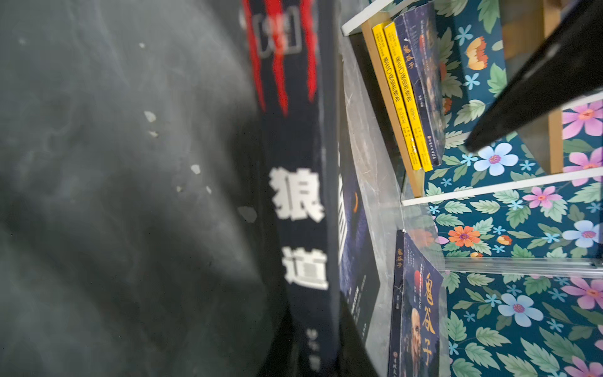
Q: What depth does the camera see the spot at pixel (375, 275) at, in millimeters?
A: 250 millimeters.
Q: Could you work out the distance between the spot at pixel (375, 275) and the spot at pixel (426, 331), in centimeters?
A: 17.1 centimeters.
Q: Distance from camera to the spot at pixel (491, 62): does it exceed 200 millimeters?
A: Yes.
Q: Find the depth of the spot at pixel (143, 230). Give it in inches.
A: 3.3 inches.
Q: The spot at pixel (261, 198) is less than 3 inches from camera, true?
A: No.
